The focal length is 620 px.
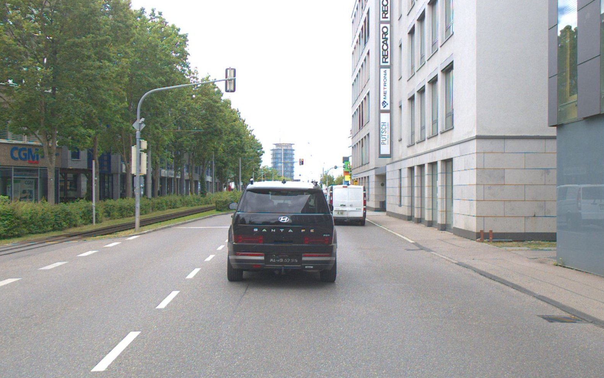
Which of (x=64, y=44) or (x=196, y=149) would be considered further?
(x=196, y=149)

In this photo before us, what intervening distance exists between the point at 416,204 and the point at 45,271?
2127 cm

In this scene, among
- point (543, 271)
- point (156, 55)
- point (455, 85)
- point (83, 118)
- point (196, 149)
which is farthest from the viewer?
point (196, 149)

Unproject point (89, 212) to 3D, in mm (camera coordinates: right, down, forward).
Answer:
(-10804, 1138, 31707)

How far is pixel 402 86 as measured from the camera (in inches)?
1416

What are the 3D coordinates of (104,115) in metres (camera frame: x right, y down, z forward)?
(-11.41, -4.03, 36.11)

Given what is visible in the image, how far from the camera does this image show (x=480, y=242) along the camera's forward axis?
19.8 metres

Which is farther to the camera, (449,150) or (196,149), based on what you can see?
(196,149)

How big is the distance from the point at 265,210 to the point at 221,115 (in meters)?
60.5

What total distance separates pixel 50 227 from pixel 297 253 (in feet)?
64.9

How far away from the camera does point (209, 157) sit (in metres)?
71.8

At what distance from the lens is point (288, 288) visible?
10.2 meters

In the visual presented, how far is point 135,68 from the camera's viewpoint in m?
40.5

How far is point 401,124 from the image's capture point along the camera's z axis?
1447 inches

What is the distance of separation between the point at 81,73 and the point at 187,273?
748 inches

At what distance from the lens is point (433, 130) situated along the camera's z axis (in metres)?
28.3

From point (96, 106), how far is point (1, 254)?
18280mm

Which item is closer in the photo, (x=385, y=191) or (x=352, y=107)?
(x=385, y=191)

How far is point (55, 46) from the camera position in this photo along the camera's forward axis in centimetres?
2763

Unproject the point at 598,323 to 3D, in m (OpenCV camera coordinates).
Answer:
(3.73, 1.62, 7.77)

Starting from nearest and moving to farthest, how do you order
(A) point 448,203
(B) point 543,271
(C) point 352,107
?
1. (B) point 543,271
2. (A) point 448,203
3. (C) point 352,107

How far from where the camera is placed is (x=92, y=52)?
3063cm

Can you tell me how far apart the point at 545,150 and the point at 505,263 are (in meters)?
7.46
